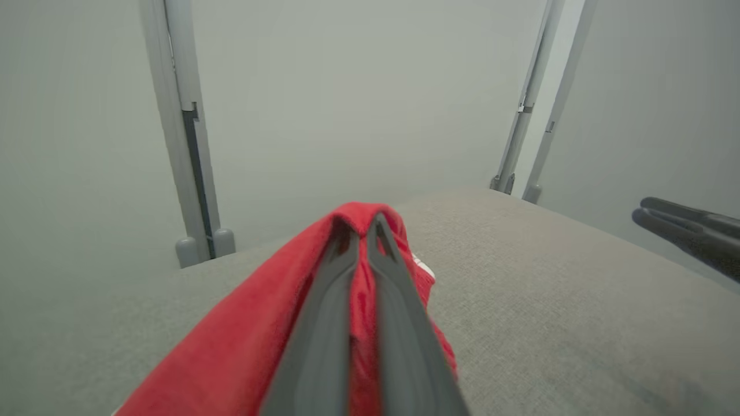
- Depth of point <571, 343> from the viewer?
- 9.9 in
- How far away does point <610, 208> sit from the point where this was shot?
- 32.0 in
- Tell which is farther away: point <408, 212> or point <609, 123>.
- point <609, 123>
